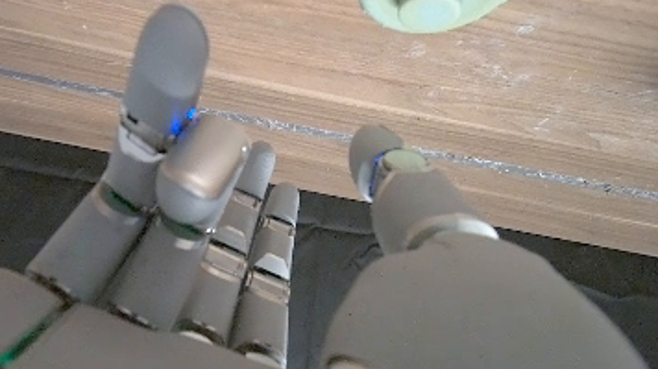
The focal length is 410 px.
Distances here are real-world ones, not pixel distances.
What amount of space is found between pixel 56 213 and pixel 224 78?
419 mm

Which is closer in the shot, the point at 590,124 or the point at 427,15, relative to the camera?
the point at 427,15

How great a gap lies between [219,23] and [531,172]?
34.7cm

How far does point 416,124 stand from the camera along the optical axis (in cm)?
38.2

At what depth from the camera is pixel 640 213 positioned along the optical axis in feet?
1.848

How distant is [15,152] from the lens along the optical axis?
55.1cm

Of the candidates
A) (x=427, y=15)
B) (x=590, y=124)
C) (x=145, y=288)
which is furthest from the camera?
(x=590, y=124)

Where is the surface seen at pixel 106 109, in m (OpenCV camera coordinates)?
(-0.240, -0.077, 0.415)

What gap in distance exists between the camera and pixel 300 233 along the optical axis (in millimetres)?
652

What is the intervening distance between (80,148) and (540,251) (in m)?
0.762

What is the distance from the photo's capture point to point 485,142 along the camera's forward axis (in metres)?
0.404

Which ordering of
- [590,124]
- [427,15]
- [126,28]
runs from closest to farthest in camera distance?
1. [427,15]
2. [126,28]
3. [590,124]

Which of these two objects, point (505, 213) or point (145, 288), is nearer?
point (145, 288)

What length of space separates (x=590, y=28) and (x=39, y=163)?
0.643 m

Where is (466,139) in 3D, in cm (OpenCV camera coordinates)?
(11.2, -3.3, 39.9)

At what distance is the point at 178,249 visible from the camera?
90 mm

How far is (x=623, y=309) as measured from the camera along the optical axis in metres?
0.794

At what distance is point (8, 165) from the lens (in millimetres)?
546

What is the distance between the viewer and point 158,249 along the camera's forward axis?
0.289ft

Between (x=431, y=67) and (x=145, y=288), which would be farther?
(x=431, y=67)

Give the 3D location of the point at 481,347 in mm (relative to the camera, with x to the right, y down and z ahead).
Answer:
(18, 19, 56)

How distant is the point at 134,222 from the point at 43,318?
34 mm

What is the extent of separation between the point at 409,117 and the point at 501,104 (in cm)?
6.5
